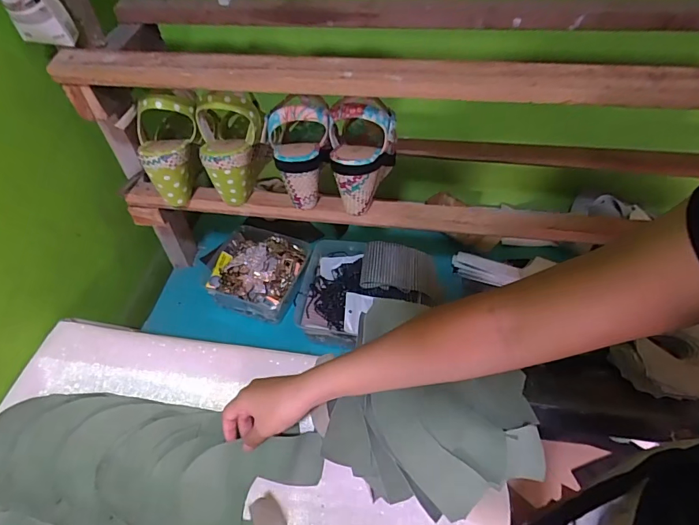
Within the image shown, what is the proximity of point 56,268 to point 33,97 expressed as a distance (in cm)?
23.5

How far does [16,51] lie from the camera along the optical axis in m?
0.497

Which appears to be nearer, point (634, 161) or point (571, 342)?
point (571, 342)

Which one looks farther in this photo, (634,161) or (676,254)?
(634,161)

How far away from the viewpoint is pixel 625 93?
418mm

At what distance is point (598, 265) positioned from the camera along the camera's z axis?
1.006 ft

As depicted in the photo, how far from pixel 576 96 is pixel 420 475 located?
41.0 centimetres

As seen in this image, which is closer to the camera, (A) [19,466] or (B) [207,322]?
(A) [19,466]

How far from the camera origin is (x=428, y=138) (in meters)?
0.711

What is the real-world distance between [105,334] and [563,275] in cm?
57.1

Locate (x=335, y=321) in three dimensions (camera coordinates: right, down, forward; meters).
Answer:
(-0.025, 0.096, 0.699)

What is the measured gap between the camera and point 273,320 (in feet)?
2.480

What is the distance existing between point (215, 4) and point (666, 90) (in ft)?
1.738

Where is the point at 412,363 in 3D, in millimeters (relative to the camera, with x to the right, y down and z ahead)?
(58, 93, 398)

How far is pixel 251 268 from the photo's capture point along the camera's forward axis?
748mm

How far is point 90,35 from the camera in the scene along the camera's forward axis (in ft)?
1.753

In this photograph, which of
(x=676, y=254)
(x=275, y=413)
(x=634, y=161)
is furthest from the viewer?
(x=634, y=161)

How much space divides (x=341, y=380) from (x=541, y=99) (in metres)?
0.340

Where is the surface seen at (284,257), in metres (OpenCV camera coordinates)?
(-0.116, -0.009, 0.762)

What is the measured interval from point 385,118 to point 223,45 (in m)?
0.428

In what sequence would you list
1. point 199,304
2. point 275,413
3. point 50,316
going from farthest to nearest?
point 199,304, point 50,316, point 275,413

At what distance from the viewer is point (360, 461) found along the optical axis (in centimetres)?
44.9

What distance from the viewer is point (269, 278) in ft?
2.446
